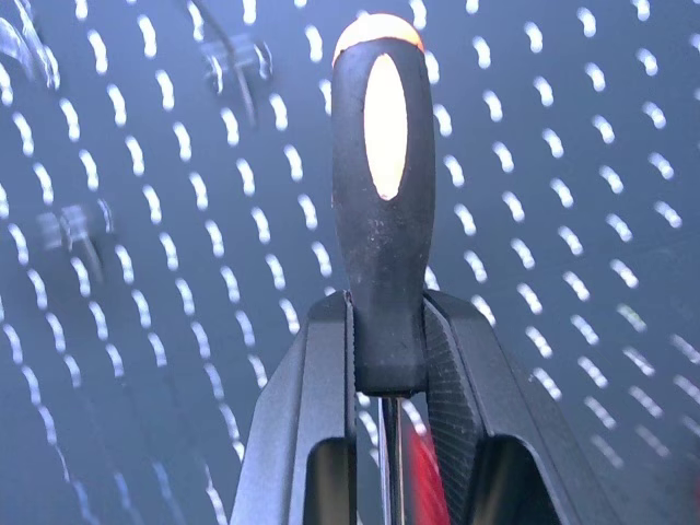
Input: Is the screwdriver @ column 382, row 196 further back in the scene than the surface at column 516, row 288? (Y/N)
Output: N
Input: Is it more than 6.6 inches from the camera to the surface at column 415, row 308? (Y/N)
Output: N
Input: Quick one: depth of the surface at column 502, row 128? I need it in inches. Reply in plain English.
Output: I'd say 6.9 inches.
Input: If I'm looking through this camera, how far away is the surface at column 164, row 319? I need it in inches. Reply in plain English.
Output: 7.4 inches from the camera.
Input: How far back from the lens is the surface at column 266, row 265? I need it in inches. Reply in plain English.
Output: 7.2 inches, roughly.
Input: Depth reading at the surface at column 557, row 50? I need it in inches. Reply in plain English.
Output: Looks like 6.7 inches.
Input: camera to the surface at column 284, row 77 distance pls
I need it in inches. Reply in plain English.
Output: 6.9 inches, roughly.
